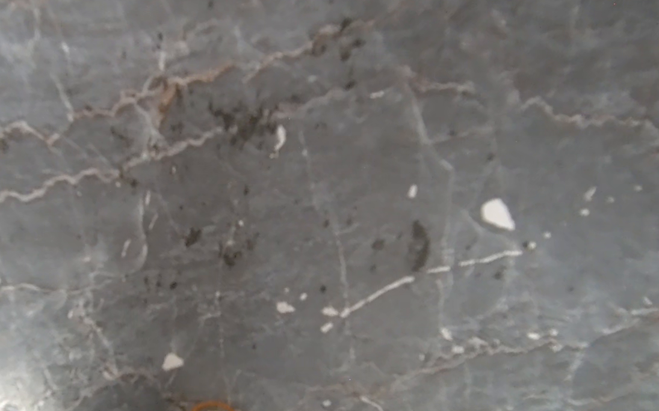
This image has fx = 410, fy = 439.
<question>Between the surface at (251, 351) and the surface at (253, 226), what's the distance in m? No need to be exact.</question>
<answer>Just about 0.03 m.</answer>
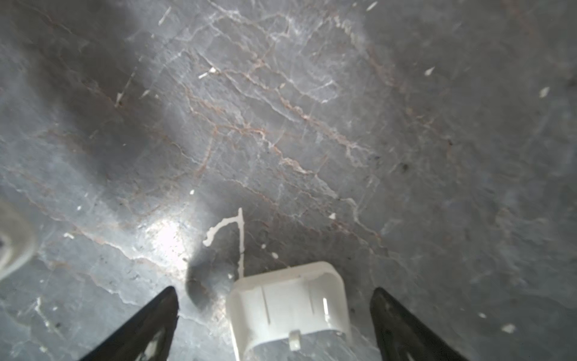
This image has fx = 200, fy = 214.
<question>Between the surface at (160, 185) and the surface at (176, 309), what's the distance in m? No need to be exact.</question>
<answer>Just about 0.05 m.</answer>
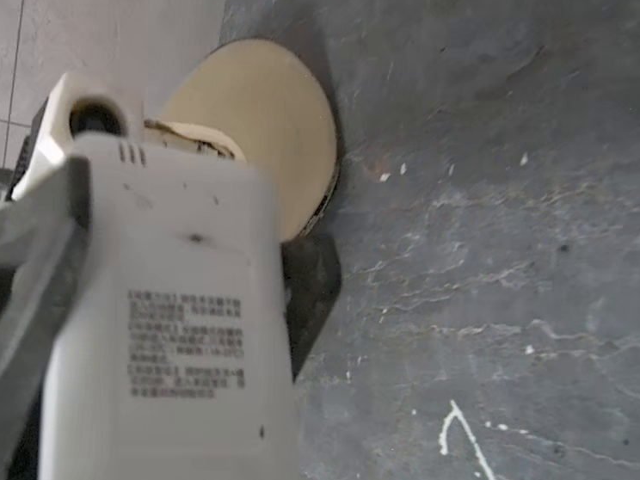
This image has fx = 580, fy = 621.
<question>Between the surface at (271, 81) and the surface at (66, 412), what's the distance in m? No need to be exact.</question>
<answer>Just about 0.35 m.</answer>
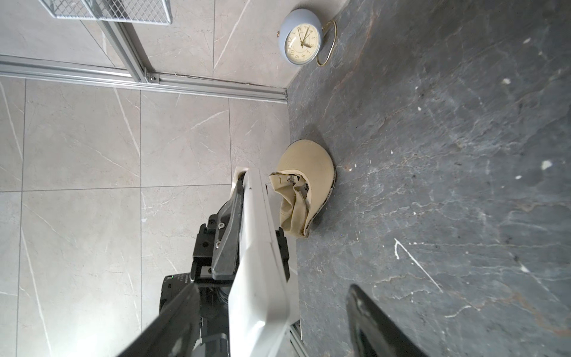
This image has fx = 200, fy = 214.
<question>Between the surface at (437, 103) and the surface at (303, 200), what's the distance in m? No need to be exact.</question>
<answer>Just about 0.31 m.</answer>
